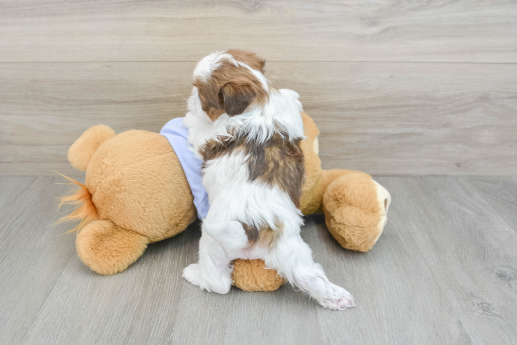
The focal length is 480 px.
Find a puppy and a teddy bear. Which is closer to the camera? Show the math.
Puppy: at (250, 177), depth ≈ 50.8 cm
Teddy bear: at (166, 205), depth ≈ 57.5 cm
Comparison: 50.8 < 57.5
Closer: puppy
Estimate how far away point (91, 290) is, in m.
0.554
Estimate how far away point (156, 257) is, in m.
0.606
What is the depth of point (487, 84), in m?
0.724
